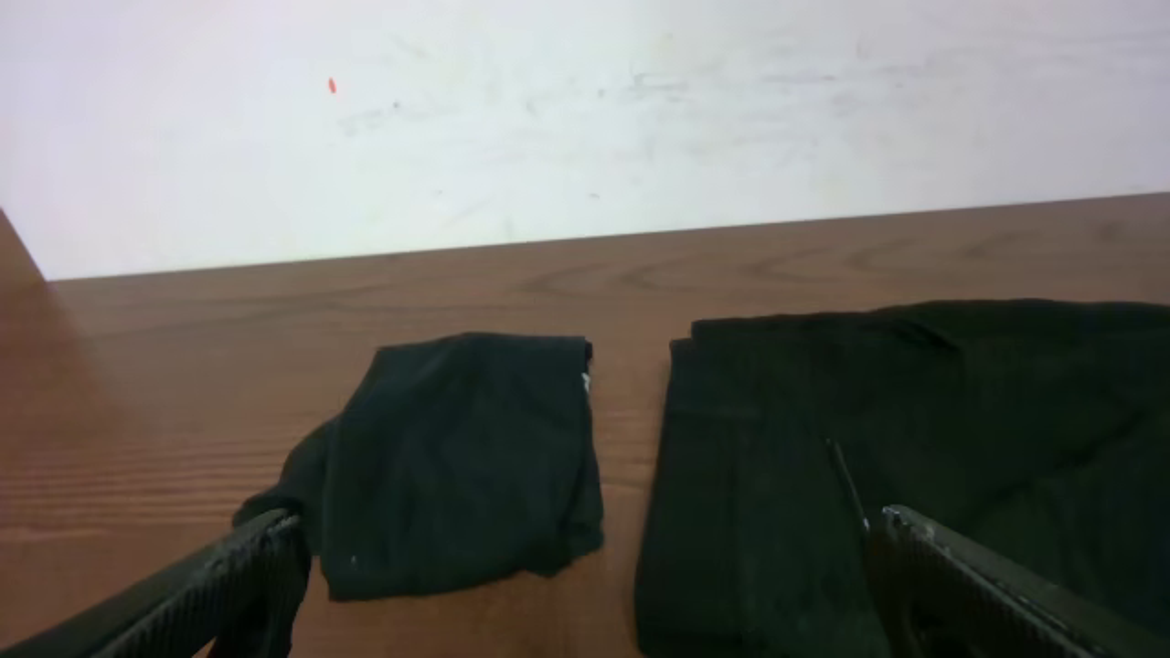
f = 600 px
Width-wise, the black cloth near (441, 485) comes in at 17 cm.
